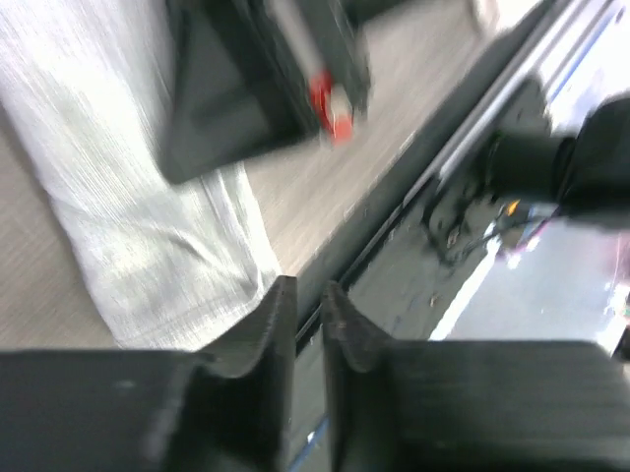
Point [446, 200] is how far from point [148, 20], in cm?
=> 24.1
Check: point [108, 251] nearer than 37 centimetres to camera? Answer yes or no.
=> Yes
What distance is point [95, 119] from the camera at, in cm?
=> 16.1
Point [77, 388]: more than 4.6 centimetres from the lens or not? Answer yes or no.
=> No
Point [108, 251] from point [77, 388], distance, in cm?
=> 16.7
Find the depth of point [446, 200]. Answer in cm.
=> 31.4
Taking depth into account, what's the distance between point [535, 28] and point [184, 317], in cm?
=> 41.4
